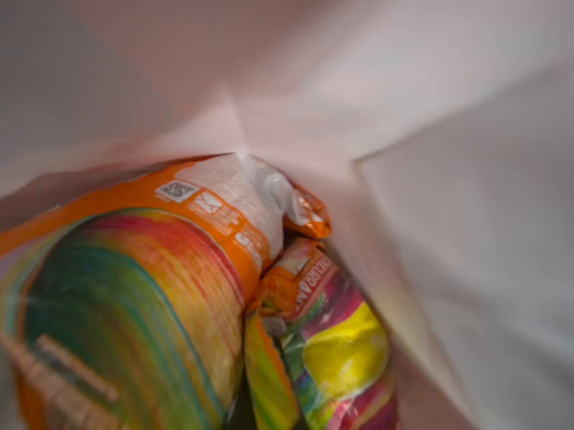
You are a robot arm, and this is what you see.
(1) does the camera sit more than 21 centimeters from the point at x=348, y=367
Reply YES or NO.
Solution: NO.
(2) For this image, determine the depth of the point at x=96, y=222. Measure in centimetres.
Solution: 6.9 centimeters.
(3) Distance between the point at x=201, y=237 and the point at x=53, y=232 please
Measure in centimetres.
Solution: 4.2 centimeters.
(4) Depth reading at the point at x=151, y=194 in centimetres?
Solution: 8.2 centimeters.
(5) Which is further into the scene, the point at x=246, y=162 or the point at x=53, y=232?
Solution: The point at x=246, y=162.
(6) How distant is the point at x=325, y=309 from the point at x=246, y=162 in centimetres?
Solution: 6.5 centimeters.
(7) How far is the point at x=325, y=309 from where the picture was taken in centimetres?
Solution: 9.7 centimeters.
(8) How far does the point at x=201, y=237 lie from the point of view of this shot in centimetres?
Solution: 8.0 centimeters.
